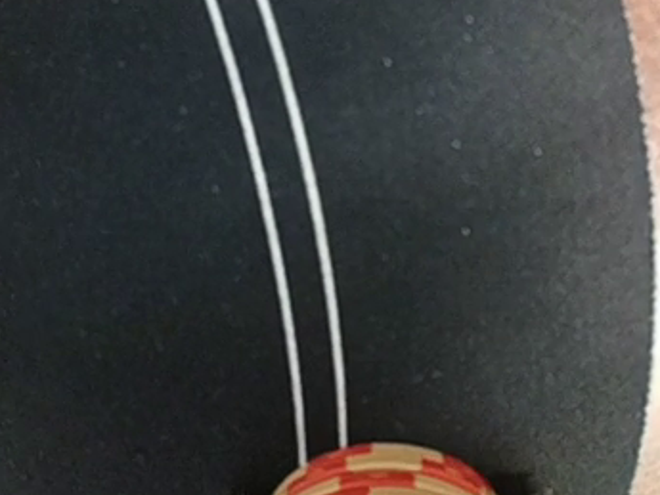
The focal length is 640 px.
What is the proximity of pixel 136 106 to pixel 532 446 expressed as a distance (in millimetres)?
75

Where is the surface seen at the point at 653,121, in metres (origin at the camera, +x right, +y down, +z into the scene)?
(0.045, -0.017, 0.080)

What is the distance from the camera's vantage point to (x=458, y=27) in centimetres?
7.8

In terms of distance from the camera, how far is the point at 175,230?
3.42 inches

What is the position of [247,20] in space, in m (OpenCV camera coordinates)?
(-0.011, -0.029, 0.079)

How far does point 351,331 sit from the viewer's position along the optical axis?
0.290 ft

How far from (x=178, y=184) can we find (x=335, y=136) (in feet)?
0.073

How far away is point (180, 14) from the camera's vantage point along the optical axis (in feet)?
0.262

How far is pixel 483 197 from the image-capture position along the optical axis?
8.3 cm

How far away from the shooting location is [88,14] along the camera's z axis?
0.081 meters

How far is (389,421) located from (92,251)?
0.049 m

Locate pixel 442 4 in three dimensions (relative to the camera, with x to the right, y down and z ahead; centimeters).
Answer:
(1.4, -3.1, 7.7)

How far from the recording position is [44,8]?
0.265 ft

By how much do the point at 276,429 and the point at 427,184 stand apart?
0.042 metres

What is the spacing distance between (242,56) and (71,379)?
0.055m

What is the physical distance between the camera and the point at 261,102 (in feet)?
0.268

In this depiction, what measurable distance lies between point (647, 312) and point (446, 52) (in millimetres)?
47

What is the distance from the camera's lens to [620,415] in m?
0.089
